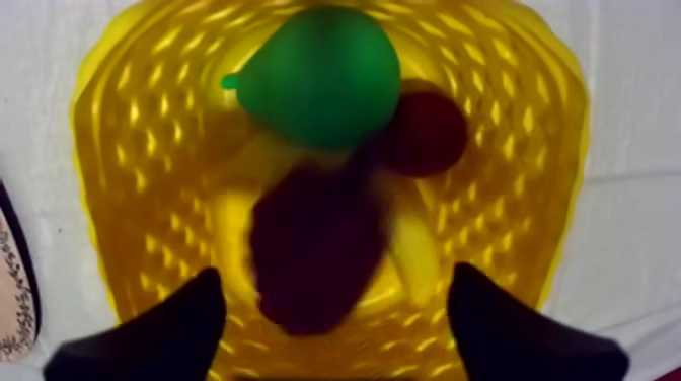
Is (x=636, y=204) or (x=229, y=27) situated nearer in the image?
(x=229, y=27)

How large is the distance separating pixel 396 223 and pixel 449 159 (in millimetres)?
45

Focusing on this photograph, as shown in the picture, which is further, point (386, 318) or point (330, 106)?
point (386, 318)

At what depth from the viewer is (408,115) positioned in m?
0.182

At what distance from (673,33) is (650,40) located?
0.029 m

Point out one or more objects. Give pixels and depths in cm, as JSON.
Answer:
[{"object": "yellow basket", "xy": [122, 182], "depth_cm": 13.1}]

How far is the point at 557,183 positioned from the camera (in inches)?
5.67

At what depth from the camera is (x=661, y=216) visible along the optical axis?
0.257 m

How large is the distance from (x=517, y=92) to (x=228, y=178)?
150 mm

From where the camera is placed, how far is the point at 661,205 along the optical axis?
253 mm

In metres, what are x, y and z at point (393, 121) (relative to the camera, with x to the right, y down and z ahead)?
(0.019, -0.033, 0.182)

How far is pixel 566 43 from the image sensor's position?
0.205 metres

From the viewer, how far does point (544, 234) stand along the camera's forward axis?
154 millimetres

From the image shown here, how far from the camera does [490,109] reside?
0.177m

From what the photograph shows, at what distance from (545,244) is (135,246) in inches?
6.71

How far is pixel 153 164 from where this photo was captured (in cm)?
15.1

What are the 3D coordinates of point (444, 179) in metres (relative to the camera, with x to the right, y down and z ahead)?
(0.051, -0.007, 0.216)
